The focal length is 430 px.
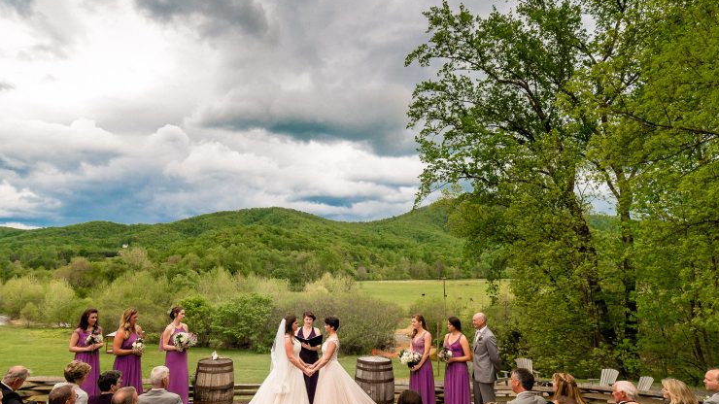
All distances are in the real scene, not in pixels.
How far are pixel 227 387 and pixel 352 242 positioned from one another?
3910 centimetres

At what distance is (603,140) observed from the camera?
404 inches

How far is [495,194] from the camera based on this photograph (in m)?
14.0

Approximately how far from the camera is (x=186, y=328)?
23.0ft

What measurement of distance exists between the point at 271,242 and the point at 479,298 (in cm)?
2201

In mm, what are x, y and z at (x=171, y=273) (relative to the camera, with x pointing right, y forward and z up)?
(-13891, 30109, -5268)

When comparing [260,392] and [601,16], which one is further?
[601,16]

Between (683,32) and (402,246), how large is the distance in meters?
37.0

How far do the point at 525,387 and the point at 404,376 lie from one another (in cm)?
1531

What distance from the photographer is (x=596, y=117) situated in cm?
1123

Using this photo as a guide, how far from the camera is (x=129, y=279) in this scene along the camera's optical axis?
2867cm

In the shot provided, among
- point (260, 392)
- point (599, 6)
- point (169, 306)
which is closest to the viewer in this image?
point (260, 392)

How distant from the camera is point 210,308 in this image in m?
18.8

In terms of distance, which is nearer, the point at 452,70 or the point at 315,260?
the point at 452,70

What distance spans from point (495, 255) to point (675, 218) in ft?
19.7

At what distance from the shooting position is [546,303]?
12.2 metres

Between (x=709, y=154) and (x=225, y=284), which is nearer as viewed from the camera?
(x=709, y=154)

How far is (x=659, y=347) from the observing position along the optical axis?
12.3m

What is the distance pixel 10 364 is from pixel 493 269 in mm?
17503

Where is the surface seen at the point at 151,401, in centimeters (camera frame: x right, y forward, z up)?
(-242, 465, -232)

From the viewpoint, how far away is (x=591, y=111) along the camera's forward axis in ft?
34.4

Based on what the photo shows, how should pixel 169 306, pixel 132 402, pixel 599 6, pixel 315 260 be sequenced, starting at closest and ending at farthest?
pixel 132 402
pixel 599 6
pixel 169 306
pixel 315 260

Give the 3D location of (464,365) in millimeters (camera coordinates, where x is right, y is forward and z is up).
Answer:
(1658, 7060, -2646)
